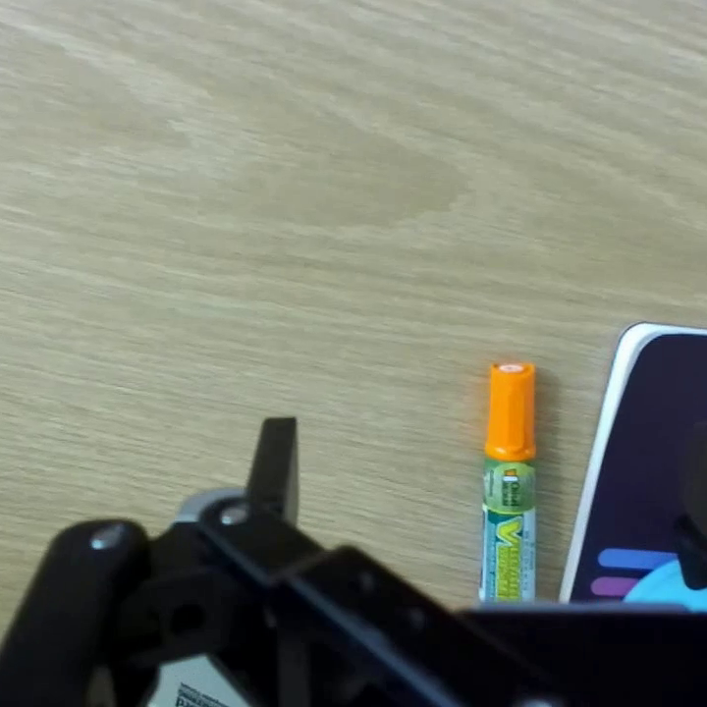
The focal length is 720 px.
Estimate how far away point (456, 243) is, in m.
0.269
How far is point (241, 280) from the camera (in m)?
0.269
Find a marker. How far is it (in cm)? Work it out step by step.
Pixel: (509, 518)
Edges: (483, 481), (534, 482)
Size in the image = √((534 − 483)² + (482 − 481)²) = 51 px
Real size ≈ 1.9 cm
Depth = focal length × real size / size in the image = 720 × 1.9 / 51 = 26.8 cm
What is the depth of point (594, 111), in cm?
26.0
